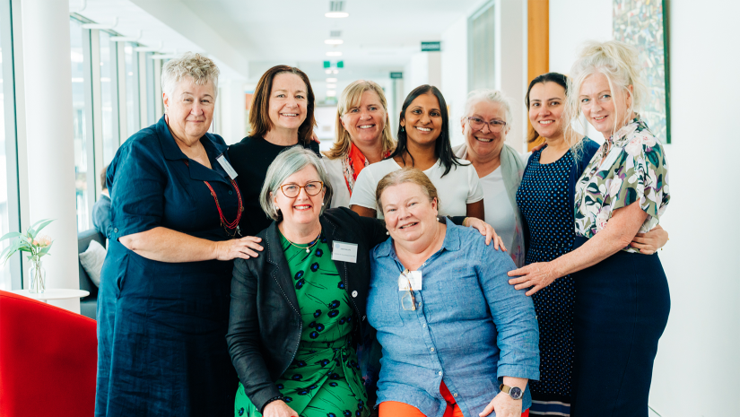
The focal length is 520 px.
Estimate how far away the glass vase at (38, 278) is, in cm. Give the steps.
Edge pixels: (38, 259), (38, 293)
True size: about 19.7 cm
Apparent size = 293 - 259 = 34 px
Depth = focal length * true size / apparent size = 520 * 19.7 / 34 = 301.3 cm
